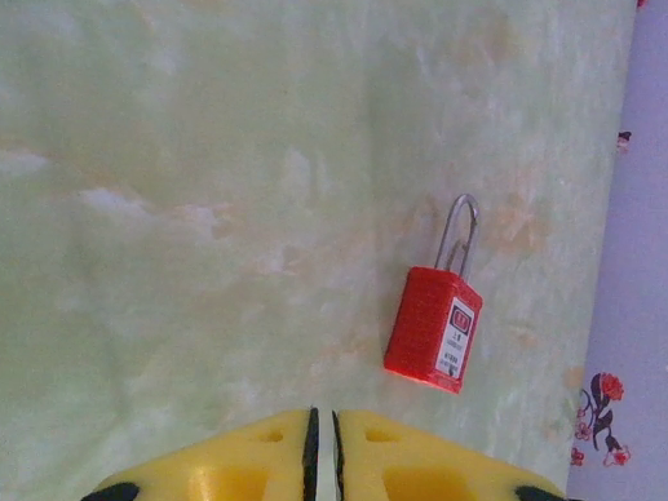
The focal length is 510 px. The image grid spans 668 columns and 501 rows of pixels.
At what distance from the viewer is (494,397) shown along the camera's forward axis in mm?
327

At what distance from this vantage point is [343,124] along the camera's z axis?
0.17m

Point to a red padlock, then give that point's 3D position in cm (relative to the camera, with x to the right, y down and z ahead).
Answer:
(433, 327), at (3.9, 3.0, 20.3)

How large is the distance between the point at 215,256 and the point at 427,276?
10.6cm

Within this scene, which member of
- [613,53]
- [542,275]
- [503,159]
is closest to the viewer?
[503,159]

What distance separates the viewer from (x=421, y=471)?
0.07 metres

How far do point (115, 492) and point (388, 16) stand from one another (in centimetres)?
17.3

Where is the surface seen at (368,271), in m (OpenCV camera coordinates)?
(0.013, 0.008, 0.192)

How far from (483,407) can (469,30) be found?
21.5 cm

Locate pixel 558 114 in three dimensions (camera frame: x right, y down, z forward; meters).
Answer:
(0.163, -0.099, 0.371)

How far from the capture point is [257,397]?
0.497 ft

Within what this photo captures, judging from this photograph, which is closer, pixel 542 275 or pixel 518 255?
pixel 518 255

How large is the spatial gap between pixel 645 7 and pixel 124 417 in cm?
73.2

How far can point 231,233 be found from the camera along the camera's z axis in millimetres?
136

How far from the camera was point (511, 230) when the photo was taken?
0.32m

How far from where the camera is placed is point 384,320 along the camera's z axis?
20.6 cm

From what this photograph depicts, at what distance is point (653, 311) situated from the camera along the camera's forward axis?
58.0 centimetres

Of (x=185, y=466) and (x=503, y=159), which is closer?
(x=185, y=466)
